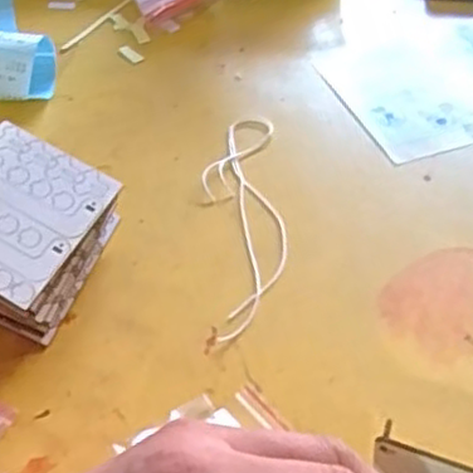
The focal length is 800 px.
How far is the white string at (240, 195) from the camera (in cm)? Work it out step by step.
Edges: (238, 120), (246, 330)
Real size ~ 13.7 cm
Size in pixels = sqrt((246 - 238)**2 + (330 - 120)**2) = 210 px
Depth = focal length * real size / size in pixels = 800 * 13.7 / 210 = 52.2 cm
